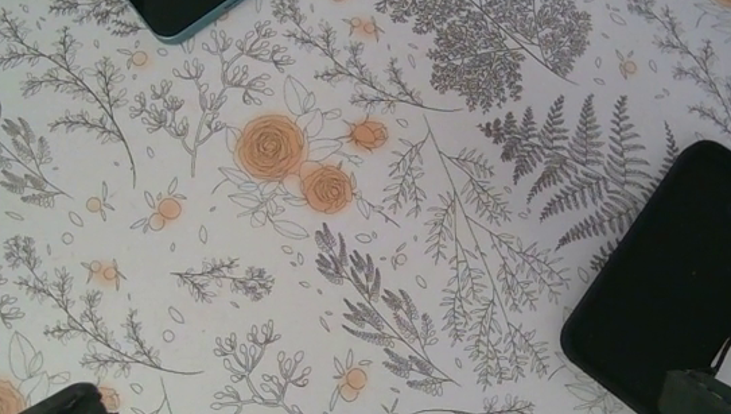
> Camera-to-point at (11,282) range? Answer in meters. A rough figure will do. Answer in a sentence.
The distance from the camera to the point at (11,282) is 0.32 m.
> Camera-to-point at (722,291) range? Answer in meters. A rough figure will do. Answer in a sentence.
The distance from the camera to the point at (722,291) is 0.31 m.
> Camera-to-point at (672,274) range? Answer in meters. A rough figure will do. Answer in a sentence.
The distance from the camera to the point at (672,274) is 0.31 m.
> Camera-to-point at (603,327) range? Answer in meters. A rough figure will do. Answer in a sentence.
The distance from the camera to the point at (603,327) is 0.30 m.
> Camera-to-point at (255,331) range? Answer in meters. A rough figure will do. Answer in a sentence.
The distance from the camera to the point at (255,331) is 0.31 m.
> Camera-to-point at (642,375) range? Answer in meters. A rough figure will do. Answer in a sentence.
The distance from the camera to the point at (642,375) is 0.30 m.
